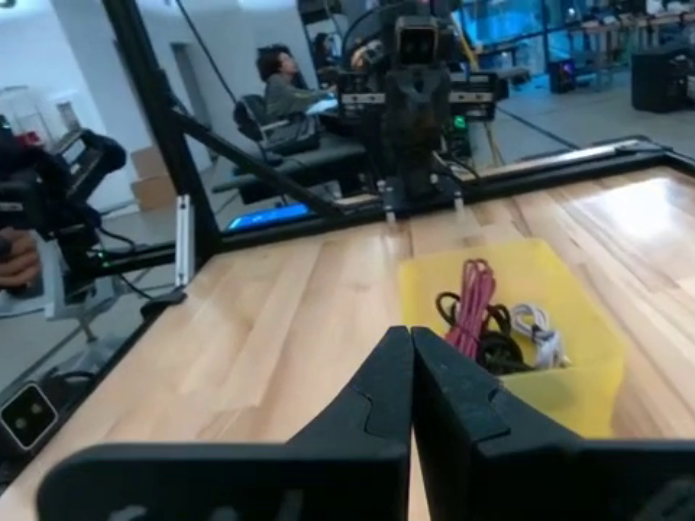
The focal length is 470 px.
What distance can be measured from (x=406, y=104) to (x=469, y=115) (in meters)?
0.09

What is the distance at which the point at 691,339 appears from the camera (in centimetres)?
33.7

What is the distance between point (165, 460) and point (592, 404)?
27.2 centimetres

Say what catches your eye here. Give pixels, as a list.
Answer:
- seated person (283, 78)

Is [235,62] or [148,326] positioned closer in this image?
[148,326]

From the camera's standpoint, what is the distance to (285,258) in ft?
2.31

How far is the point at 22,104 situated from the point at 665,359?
16.143 ft

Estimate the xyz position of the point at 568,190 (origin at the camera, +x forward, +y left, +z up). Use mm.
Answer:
(684, -331, 105)

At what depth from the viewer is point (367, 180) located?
1094mm

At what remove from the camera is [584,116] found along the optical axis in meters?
4.39

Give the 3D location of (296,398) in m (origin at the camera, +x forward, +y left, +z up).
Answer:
(0.390, 0.042, -0.115)

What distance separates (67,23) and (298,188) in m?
4.42

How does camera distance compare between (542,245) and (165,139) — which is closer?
(542,245)

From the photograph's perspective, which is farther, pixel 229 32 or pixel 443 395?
pixel 229 32

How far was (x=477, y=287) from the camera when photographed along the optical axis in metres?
0.38

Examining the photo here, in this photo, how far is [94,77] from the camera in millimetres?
4195

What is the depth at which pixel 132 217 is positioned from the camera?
3.98 m

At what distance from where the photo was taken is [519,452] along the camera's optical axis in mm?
51
